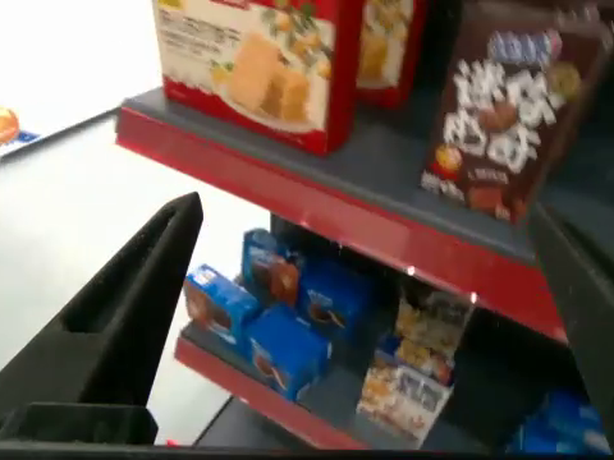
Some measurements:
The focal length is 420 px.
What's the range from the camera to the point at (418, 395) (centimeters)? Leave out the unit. 55.0
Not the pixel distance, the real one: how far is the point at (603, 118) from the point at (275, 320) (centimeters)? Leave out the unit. 52.7
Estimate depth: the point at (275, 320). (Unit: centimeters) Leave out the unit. 67.6
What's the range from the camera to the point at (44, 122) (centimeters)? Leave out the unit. 206.1
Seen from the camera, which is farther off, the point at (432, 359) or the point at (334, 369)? point at (334, 369)
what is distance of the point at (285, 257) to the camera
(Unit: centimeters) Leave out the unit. 76.0
